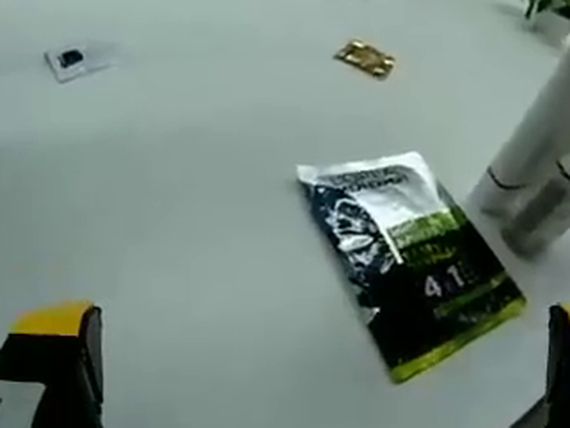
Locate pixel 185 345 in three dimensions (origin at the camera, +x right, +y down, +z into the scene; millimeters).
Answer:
(-53, 70, 186)

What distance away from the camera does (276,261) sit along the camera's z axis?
22.7 cm

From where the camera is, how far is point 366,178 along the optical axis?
27.8 centimetres

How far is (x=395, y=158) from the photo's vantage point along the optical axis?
11.83 inches

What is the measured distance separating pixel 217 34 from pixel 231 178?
20.8cm

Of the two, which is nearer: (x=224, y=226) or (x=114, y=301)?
(x=114, y=301)

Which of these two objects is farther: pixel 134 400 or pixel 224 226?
pixel 224 226

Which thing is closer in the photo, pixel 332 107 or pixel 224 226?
pixel 224 226

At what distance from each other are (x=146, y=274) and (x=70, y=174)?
93 mm

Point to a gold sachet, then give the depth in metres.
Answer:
(364, 57), 0.403 metres

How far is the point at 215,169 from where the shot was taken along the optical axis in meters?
0.26

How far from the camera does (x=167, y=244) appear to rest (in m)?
0.22

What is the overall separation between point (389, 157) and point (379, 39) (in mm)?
241

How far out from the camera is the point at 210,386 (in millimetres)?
175

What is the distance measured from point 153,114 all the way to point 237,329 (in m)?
0.18

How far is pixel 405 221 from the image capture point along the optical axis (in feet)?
0.85

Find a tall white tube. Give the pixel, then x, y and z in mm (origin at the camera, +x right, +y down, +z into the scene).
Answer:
[538,134], at (181, -50, 221)

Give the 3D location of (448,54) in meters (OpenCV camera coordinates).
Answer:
(0.243, -0.233, 0.485)

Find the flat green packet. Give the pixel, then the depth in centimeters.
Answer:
(411, 263), 23.8 centimeters

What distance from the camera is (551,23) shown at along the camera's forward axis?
745 millimetres

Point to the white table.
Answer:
[105, 178]
